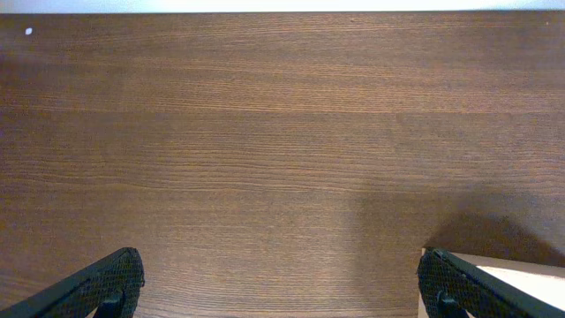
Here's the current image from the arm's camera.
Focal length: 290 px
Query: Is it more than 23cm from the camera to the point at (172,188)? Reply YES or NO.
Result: YES.
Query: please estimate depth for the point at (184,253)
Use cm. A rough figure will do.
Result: 35cm.
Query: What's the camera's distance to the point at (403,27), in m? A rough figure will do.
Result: 0.39m.
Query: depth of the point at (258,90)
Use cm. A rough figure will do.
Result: 38cm.
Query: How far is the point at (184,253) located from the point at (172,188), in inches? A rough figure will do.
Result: 3in.
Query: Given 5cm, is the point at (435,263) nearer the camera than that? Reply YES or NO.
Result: NO.
